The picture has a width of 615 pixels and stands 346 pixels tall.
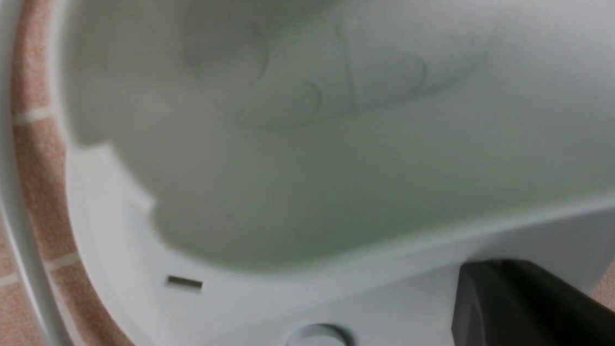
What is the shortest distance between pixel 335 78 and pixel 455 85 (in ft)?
0.085

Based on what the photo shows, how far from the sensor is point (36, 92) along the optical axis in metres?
0.121

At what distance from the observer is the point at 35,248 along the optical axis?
0.433 ft

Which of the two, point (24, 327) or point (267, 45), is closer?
point (267, 45)

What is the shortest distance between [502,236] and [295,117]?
55 mm

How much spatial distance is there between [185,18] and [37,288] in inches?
3.32

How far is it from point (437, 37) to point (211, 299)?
7.6 centimetres

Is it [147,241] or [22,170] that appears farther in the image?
[22,170]

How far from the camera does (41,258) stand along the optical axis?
0.438ft

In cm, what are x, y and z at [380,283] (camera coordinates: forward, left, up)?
(11.7, -1.7, -2.6)

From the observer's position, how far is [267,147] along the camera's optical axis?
102mm

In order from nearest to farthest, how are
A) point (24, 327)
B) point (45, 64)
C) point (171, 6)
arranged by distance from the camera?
point (171, 6) → point (45, 64) → point (24, 327)

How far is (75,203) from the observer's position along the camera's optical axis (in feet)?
0.351

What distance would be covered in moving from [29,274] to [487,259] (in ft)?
0.382

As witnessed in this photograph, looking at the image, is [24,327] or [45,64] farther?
[24,327]

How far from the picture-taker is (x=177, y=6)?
9.9 cm

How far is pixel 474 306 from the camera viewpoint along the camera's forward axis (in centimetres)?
10.3

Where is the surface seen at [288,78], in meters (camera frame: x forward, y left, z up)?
(0.106, 0.004, 0.020)

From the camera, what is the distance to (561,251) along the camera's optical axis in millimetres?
118

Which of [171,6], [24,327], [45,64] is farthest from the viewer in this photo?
[24,327]

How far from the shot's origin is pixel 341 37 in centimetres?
10.5

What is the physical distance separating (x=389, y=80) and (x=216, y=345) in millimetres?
73

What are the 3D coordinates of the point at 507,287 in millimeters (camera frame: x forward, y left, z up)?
(102, -41, -24)
